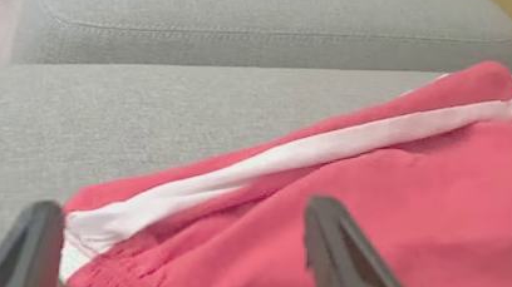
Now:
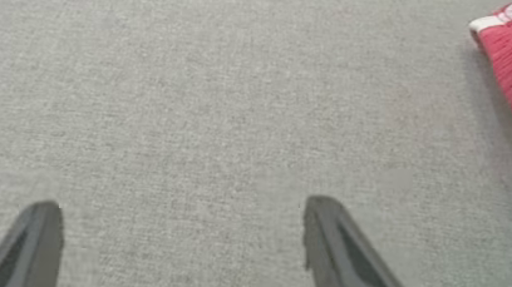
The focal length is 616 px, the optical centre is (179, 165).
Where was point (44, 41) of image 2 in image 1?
out of view
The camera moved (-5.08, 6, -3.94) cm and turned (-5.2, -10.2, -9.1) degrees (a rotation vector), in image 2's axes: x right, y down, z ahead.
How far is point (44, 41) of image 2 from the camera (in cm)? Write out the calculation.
Same point in image 1: out of view, so can't triangulate
Depth by eye ≈ 30.1 cm
